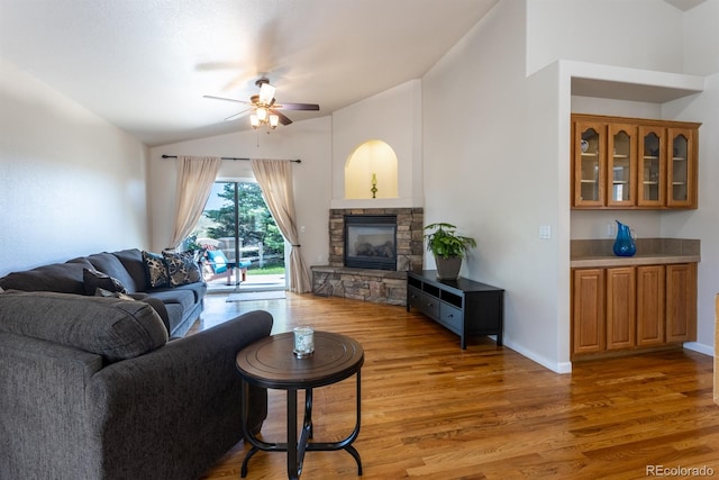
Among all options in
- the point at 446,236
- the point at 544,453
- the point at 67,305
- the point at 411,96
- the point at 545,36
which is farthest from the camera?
the point at 411,96

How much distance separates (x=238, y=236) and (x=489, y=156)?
181 inches

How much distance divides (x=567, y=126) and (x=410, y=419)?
2635mm

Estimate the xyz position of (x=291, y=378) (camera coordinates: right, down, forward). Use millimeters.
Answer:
(-297, 603, 1517)

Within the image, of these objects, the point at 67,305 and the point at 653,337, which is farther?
the point at 653,337

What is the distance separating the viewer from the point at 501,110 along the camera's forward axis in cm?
361

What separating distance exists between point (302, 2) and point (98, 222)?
3389 millimetres

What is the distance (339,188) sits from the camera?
6.33 metres

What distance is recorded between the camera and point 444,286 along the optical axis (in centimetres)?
390

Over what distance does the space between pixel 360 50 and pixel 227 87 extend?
61.8 inches

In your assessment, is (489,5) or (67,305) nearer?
(67,305)

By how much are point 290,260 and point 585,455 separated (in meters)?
5.23

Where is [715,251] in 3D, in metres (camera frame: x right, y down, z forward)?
(3.42, 0.11, 3.34)

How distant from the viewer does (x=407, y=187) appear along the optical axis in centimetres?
564

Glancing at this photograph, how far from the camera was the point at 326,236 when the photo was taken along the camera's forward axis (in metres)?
6.58

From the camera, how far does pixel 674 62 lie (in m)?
3.64

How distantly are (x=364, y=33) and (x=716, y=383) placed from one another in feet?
12.3

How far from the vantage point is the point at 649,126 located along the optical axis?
3328 millimetres

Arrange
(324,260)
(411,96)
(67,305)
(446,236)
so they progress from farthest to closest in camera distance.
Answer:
1. (324,260)
2. (411,96)
3. (446,236)
4. (67,305)

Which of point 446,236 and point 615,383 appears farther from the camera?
point 446,236

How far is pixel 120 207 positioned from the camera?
15.6 ft

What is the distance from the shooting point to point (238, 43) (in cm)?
304

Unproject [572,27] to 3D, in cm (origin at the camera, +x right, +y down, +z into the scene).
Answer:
(202, -201, 329)
